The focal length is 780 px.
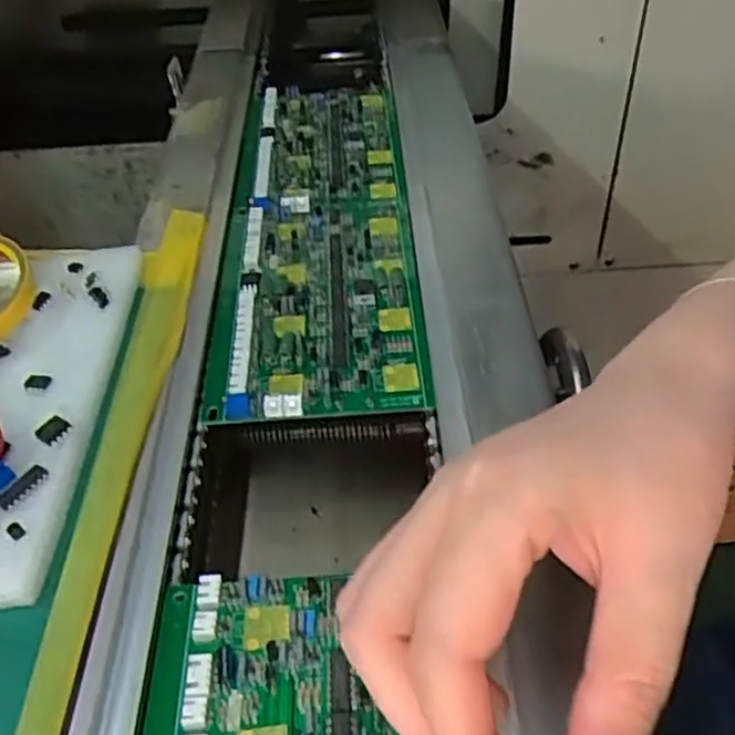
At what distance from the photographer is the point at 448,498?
7.09 inches

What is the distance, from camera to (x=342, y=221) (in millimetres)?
422

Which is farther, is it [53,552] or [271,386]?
[271,386]

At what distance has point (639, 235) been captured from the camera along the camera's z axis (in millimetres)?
721

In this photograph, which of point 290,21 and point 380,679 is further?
point 290,21

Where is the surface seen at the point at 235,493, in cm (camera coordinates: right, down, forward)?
(-6.9, 6.6, 40.5)

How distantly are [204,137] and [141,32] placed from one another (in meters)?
0.43

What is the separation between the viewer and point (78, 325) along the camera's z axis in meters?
0.34

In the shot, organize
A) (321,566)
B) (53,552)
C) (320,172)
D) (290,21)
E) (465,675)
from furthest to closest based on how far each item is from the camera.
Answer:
(290,21) → (320,172) → (321,566) → (53,552) → (465,675)

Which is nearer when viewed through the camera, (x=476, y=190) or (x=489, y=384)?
(x=489, y=384)

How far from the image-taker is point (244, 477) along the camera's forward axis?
0.41m

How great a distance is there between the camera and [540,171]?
666 mm

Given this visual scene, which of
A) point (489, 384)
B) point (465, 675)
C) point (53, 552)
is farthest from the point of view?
point (489, 384)

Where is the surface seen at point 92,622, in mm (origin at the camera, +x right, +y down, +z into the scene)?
(-87, 81, 247)

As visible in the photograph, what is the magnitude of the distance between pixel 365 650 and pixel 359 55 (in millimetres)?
858

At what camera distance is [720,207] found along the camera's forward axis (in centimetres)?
70.6

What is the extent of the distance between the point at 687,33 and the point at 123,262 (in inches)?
18.94

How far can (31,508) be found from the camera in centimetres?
26.6

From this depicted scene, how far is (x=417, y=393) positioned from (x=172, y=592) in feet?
0.41

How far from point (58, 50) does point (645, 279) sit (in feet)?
2.19

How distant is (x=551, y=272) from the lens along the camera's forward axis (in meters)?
0.74

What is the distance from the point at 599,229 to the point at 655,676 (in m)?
0.60

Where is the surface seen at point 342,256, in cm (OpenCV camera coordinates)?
(-1.3, -5.7, 39.8)
